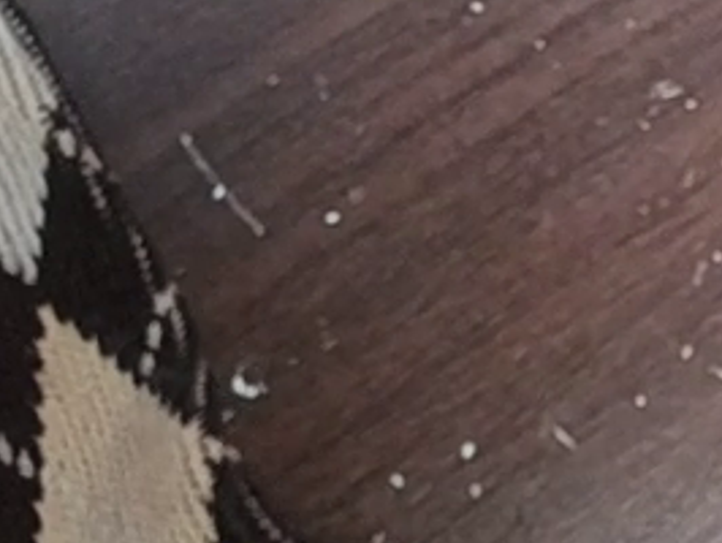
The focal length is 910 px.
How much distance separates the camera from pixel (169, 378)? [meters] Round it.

0.10 m

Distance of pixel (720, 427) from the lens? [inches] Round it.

4 in

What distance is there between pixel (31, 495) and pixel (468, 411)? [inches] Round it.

2 in

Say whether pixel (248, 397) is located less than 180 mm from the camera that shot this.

yes

